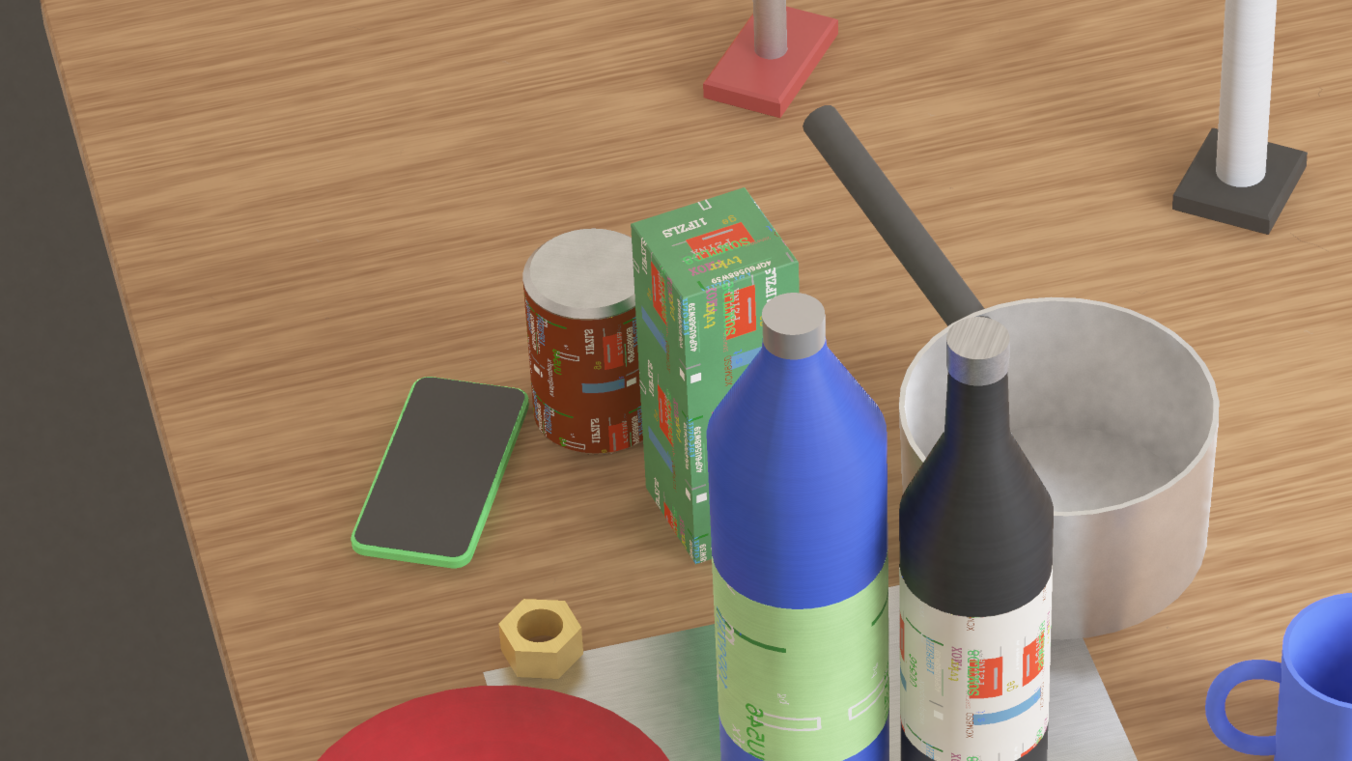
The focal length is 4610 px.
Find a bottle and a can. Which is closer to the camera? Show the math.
Bottle: pixel (975, 574), depth: about 224.2 cm
Can: pixel (584, 341), depth: about 251.0 cm
Depths: 224.2 < 251.0
Answer: bottle
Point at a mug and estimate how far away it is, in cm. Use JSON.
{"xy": [1302, 689], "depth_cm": 229.6}
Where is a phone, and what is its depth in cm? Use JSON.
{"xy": [440, 472], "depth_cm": 255.6}
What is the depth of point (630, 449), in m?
2.576
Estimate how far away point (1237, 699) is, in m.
2.420
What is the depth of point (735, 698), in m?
2.331
